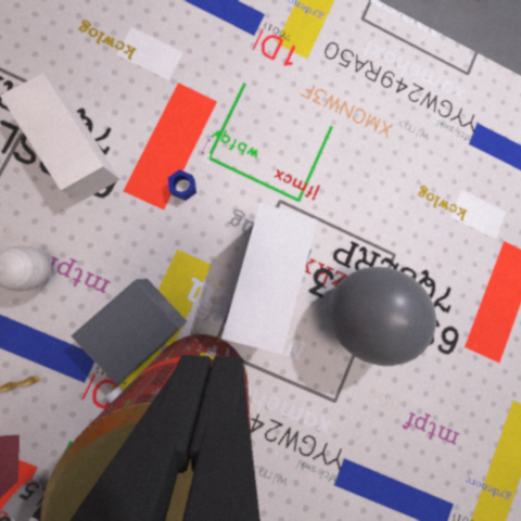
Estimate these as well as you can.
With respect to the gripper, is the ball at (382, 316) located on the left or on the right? Right, I think.
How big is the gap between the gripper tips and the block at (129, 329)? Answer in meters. The gap is 0.121 m.
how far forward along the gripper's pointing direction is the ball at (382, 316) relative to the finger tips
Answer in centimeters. Looks like 6.4 cm.
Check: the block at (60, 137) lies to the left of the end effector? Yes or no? Yes.
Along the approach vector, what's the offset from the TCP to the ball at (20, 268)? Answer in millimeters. Approx. 89 mm.
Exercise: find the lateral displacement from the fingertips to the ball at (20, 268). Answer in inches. Around 5.6 in left.
